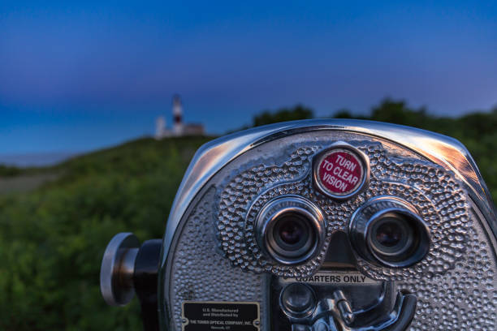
<question>Need depth of the point at (293, 164) from the camera. Roughly is fine.</question>
<answer>39 centimetres</answer>
<question>The focus knob is how far from the camera? Roughly is fine.</question>
<answer>45 centimetres</answer>
<question>Now find how far the focus knob near (118, 269) is from the red round button near (339, 172). Roughly is fine.</question>
<answer>19 centimetres</answer>
<question>How far does the binocular eyepiece lens near (389, 233) lie from the point of view of this shot? Roughly is fine.</question>
<answer>38 centimetres</answer>
<question>From the camera, how far is the red round button? Roughly is fine.</question>
<answer>38 centimetres</answer>
